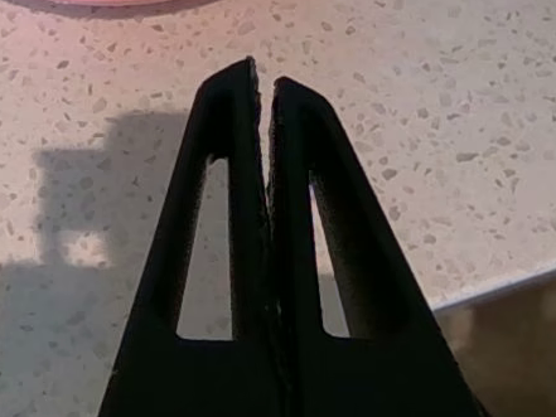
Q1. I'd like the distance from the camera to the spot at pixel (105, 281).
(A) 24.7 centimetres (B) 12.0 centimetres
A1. A

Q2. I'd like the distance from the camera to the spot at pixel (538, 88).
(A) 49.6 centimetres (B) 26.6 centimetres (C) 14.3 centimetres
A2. B

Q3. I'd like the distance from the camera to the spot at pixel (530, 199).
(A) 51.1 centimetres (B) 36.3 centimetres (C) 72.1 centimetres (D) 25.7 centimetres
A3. D

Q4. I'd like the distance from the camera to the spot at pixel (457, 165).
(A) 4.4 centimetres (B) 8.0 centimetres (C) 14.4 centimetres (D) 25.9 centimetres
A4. D

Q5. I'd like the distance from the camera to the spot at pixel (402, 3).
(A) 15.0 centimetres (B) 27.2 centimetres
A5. B

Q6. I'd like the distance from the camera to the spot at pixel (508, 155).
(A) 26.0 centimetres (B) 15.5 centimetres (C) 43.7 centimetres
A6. A

